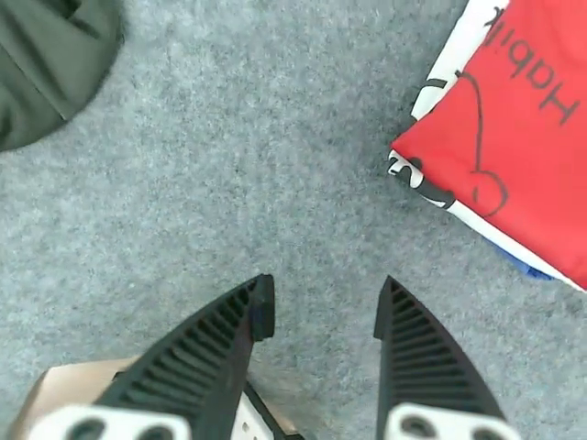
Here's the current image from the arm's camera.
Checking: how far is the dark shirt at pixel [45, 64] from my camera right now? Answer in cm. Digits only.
21.3
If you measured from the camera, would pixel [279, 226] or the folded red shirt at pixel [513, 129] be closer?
folded red shirt at pixel [513, 129]
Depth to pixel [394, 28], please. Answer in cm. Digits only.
23.3
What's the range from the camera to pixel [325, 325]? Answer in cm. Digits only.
24.7
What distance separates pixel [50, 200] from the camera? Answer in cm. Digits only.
22.3
